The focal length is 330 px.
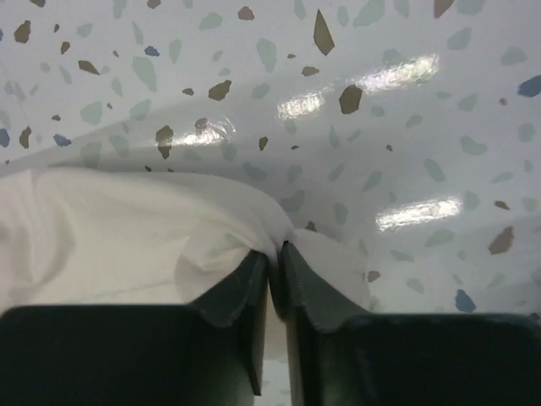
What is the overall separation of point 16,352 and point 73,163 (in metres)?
0.287

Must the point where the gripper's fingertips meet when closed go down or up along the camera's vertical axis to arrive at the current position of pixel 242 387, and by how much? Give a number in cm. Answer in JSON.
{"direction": "down", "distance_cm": 2.3}

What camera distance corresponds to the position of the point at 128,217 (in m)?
0.249

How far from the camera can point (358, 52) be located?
21.2cm

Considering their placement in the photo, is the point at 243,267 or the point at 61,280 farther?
the point at 61,280

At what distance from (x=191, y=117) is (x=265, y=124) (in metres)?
0.056

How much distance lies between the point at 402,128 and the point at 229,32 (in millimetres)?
133

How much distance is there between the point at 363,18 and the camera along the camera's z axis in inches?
8.12

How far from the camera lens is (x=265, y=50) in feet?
0.728

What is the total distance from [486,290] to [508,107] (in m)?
0.129

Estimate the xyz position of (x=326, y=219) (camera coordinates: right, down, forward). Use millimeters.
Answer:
(37, 8, 249)

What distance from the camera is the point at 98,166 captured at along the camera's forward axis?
270mm

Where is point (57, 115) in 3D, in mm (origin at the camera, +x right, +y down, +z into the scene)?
(-177, -74, 263)

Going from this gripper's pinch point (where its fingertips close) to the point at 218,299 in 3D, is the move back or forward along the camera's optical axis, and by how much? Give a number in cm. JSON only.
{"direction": "back", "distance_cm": 6.8}

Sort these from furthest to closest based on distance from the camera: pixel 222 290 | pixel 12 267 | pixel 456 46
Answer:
pixel 12 267 > pixel 456 46 > pixel 222 290

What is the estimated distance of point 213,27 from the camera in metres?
0.223

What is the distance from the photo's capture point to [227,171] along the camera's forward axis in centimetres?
25.2

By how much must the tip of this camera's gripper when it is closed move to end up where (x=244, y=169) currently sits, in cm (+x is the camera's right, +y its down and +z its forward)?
(-2.3, -4.7, 10.0)

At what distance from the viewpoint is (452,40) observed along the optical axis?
201mm

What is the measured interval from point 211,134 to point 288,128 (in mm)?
58

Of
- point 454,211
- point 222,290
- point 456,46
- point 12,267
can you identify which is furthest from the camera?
point 12,267

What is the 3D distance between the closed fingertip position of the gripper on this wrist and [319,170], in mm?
105

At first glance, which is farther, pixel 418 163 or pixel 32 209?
pixel 32 209

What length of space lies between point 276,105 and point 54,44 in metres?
0.175

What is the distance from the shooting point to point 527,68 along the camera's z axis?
19.9 cm

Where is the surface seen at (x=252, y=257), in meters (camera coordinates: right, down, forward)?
(-0.009, 0.018, 0.119)

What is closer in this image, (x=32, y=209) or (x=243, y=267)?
(x=243, y=267)
